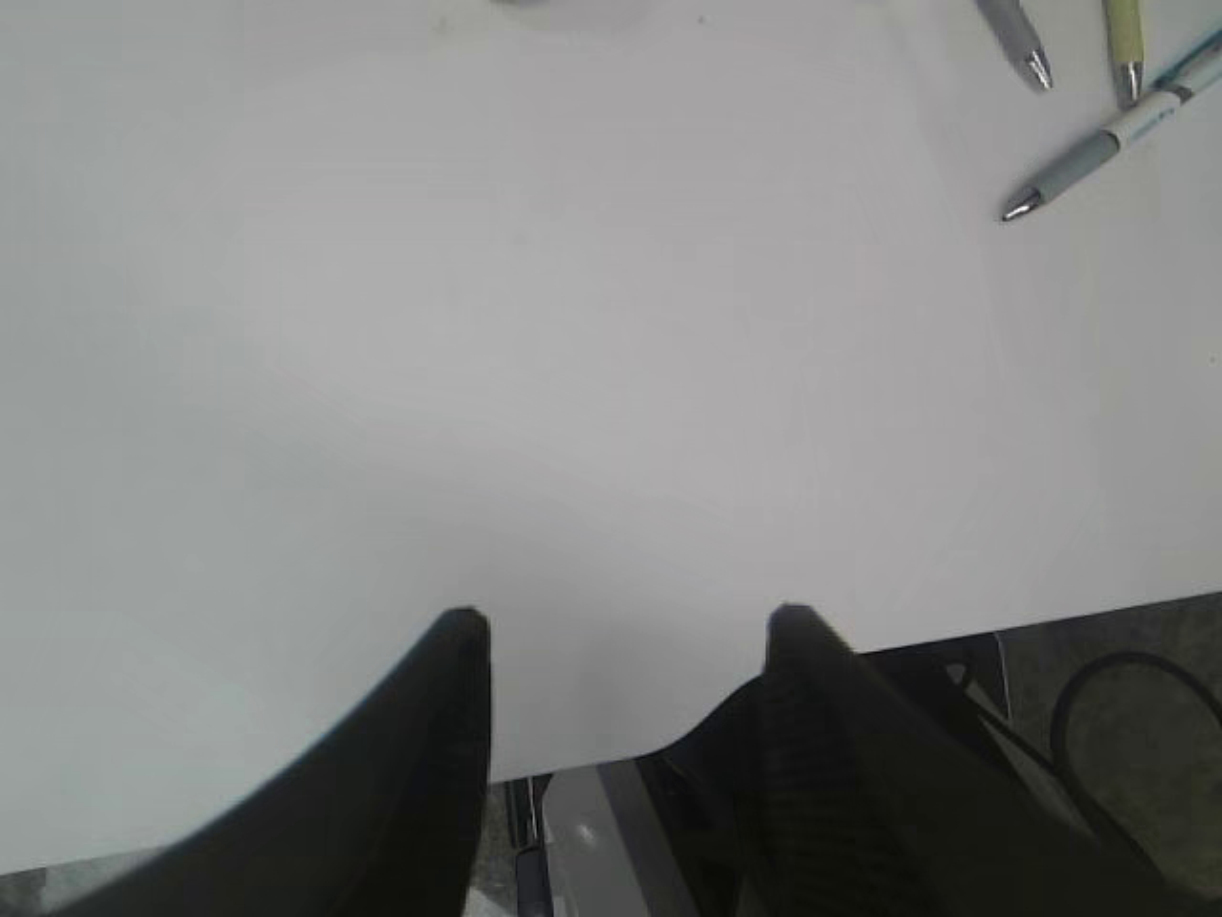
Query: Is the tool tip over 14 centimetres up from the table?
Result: Yes.
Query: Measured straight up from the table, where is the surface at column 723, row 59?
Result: 0.0 centimetres.
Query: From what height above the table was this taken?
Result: 36.3 centimetres.
